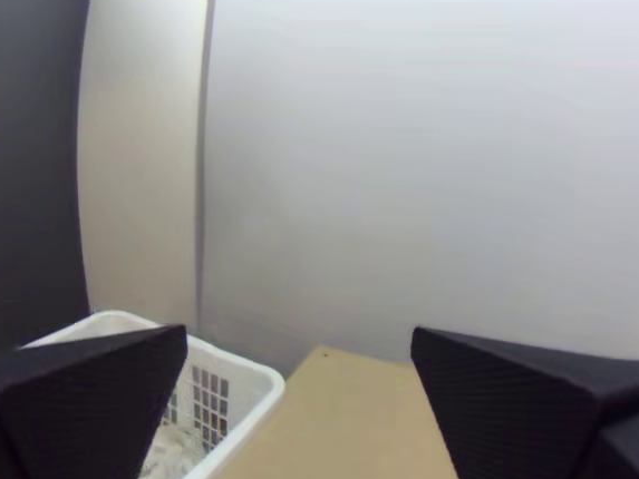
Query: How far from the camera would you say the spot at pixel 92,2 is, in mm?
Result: Around 917mm
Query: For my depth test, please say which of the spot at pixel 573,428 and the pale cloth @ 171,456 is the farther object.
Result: The pale cloth @ 171,456
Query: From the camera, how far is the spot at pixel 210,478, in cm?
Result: Around 34.3cm
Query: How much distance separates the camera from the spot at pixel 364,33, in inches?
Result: Around 25.7in
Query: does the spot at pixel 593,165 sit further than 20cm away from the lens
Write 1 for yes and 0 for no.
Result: 1
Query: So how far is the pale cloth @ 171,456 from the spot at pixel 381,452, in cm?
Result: Around 40.4cm
